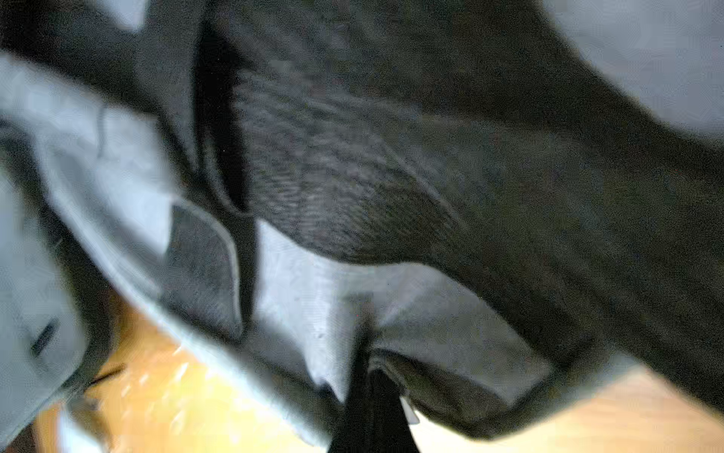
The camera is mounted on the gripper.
- Where along the depth axis is the spot at x=661, y=437, counting from the camera, in centimetres?
= 8.8
- Give me the depth of the spot at x=595, y=437. In centimetres, please.
= 9.6
- In three-dimensional space, how far apart are the spot at x=376, y=428 and the spot at x=334, y=372, in centimetres?
= 4.0
- Guess how far the spot at x=334, y=372 is from the lens. In centimetres, please.
= 10.1
- For this image, determine the depth of the spot at x=541, y=430. In centimetres, please.
= 10.4
- Depth of the spot at x=167, y=384 from the viewer, in centimetres?
= 24.4
- How far is the spot at x=376, y=428 from me, looking through this camera, in centimetres?
= 6.4
